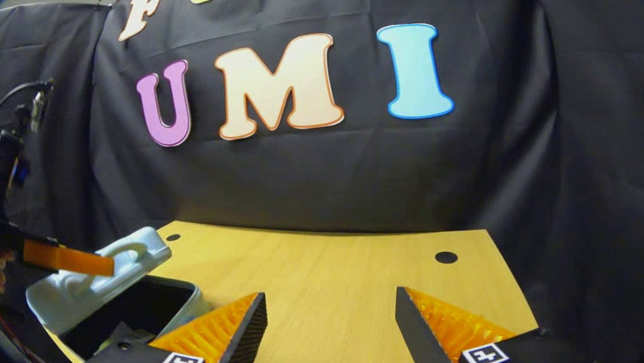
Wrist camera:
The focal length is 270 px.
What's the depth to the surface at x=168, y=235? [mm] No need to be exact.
Around 788 mm
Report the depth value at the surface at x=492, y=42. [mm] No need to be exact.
Around 522 mm
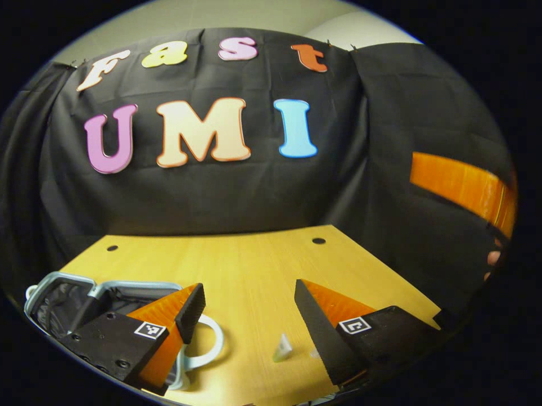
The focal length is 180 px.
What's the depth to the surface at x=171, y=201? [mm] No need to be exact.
Around 623 mm
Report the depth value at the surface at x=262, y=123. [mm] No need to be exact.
Around 637 mm
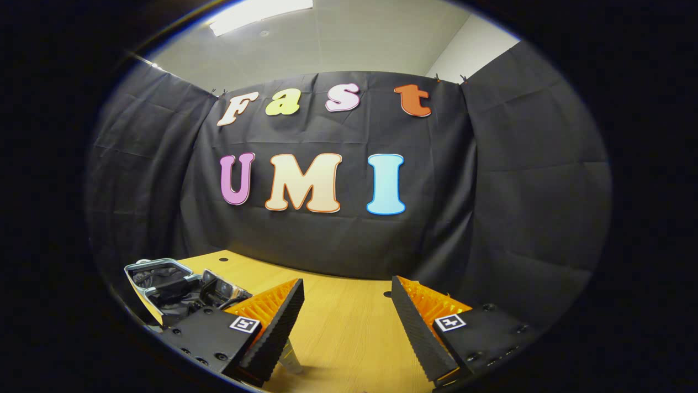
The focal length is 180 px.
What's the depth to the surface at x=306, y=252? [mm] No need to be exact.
Around 793 mm
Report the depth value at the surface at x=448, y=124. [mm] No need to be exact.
Around 769 mm
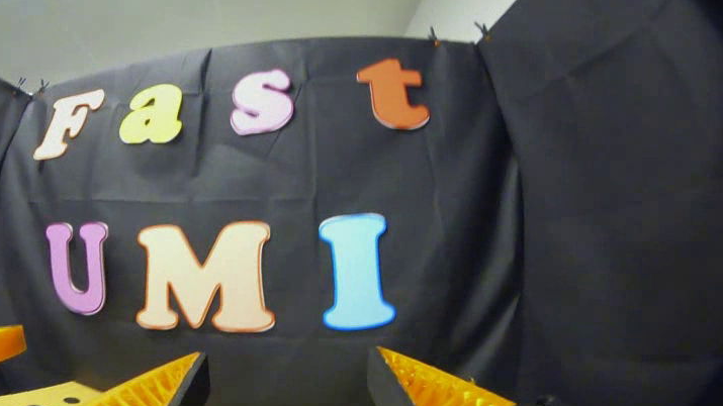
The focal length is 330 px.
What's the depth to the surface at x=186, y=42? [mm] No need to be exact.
Around 2010 mm
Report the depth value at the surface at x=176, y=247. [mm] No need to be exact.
Around 704 mm
